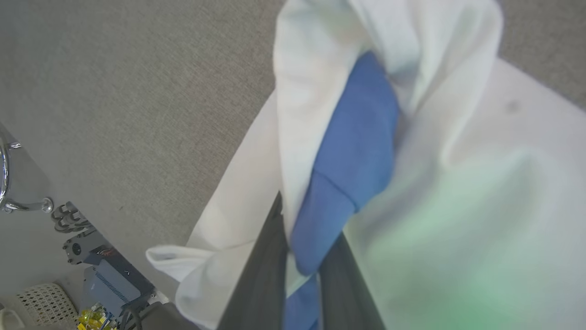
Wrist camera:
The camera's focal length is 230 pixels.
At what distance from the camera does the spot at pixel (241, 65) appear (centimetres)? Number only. 12.9
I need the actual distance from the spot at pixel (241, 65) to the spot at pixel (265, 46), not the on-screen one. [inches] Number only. 0.7
